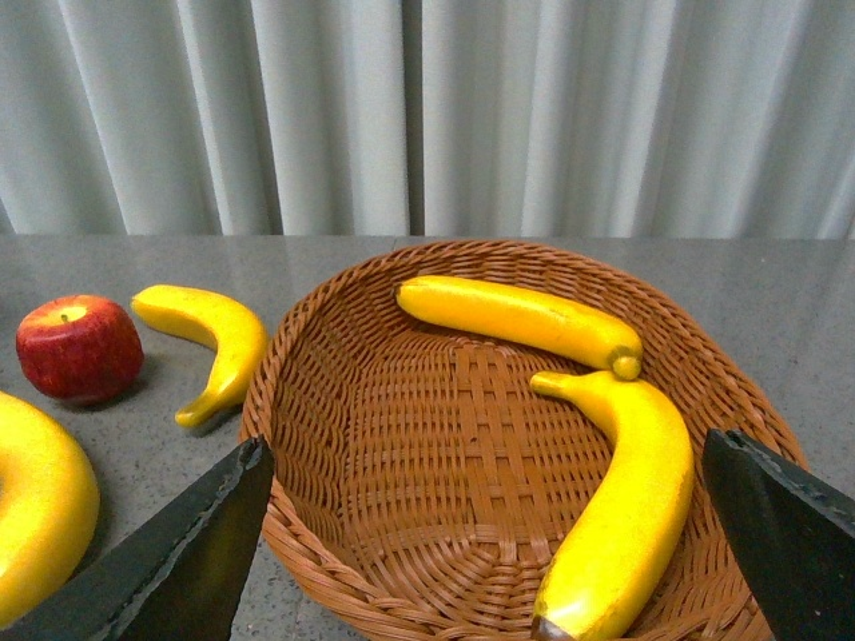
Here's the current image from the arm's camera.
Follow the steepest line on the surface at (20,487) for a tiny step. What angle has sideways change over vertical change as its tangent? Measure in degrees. approx. 87°
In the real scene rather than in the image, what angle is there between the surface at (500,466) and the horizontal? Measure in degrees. approx. 1°
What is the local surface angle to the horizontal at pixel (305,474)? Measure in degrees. approx. 56°
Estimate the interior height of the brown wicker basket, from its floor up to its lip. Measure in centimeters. approx. 6 cm
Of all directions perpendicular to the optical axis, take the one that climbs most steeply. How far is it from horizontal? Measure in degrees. approx. 61°
